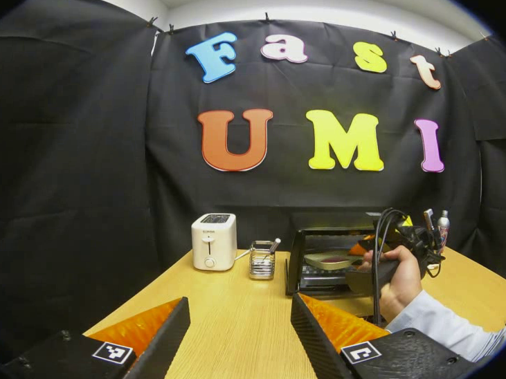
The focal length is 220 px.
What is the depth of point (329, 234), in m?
0.429
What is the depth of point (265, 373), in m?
0.238
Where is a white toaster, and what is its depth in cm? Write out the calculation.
Pixel: (213, 229)
Edge pixels: (192, 243), (236, 241)
Apparent span = √((236 - 192)² + (243 - 241)²) = 44 px
Actual span ≈ 12.5 cm
Distance = focal length · actual span / apparent span = 220 · 12.5 / 44 = 62.5 cm
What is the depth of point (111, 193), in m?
0.684
